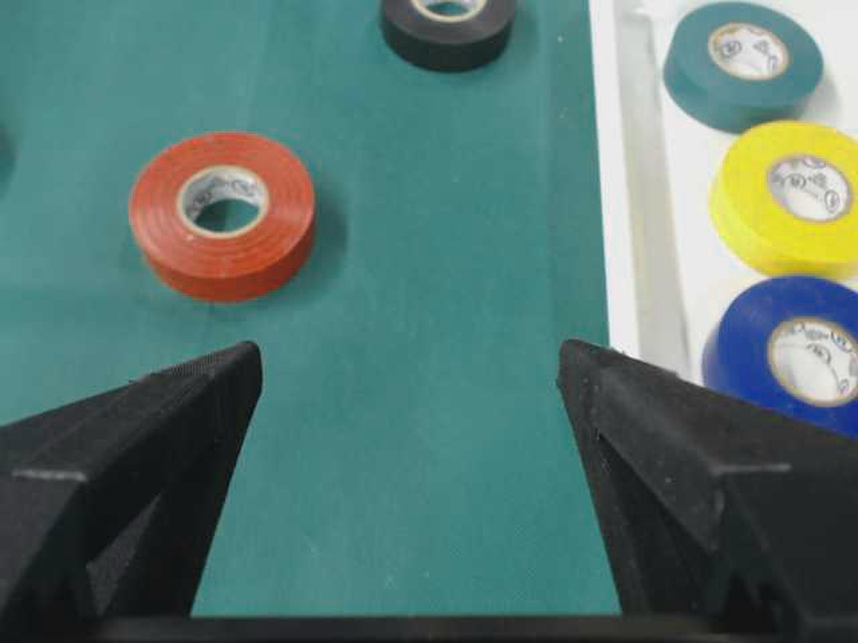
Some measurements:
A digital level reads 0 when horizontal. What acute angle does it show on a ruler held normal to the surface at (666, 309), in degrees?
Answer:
87°.
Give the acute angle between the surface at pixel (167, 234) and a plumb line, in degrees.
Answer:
88°.
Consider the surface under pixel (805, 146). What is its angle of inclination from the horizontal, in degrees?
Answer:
5°.
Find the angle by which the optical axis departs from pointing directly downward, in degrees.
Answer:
30°.
